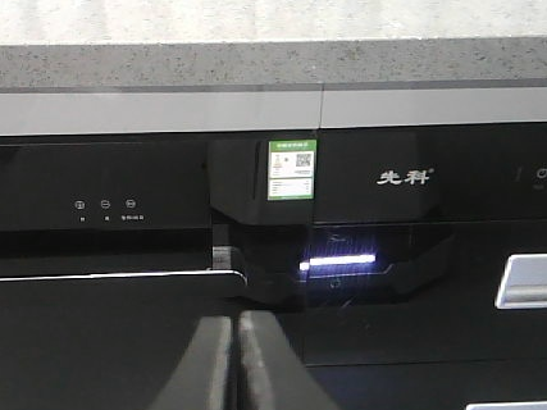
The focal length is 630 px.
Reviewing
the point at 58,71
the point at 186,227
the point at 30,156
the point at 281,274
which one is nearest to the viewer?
the point at 58,71

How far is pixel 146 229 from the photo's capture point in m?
0.625

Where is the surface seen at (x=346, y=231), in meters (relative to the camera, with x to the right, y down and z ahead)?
(0.073, 0.027, 0.651)

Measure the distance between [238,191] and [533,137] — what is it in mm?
277

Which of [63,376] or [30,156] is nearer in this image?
[30,156]

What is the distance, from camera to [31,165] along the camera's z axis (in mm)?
572

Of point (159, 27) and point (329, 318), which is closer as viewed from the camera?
point (159, 27)

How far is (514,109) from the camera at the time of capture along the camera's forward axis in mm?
591

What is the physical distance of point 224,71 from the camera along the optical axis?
530 millimetres

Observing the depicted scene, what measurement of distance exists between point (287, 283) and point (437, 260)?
0.158 meters

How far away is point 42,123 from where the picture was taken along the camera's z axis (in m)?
0.551

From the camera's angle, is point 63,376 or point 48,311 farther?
point 63,376

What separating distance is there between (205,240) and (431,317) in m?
0.273

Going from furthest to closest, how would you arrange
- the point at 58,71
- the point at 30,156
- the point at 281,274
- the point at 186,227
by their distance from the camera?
the point at 281,274 > the point at 186,227 > the point at 30,156 > the point at 58,71

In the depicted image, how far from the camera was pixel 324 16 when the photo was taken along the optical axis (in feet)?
1.890

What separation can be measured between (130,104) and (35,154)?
0.101 m

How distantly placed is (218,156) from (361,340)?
0.291 metres

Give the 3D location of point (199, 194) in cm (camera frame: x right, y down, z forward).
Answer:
(-7.2, -1.0, 60.8)

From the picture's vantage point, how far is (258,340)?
0.104m

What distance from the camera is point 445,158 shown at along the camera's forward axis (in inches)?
24.18

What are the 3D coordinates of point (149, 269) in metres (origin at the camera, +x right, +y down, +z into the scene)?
(-0.122, 0.064, 0.620)

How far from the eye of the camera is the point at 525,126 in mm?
602

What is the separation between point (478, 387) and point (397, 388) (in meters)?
0.098
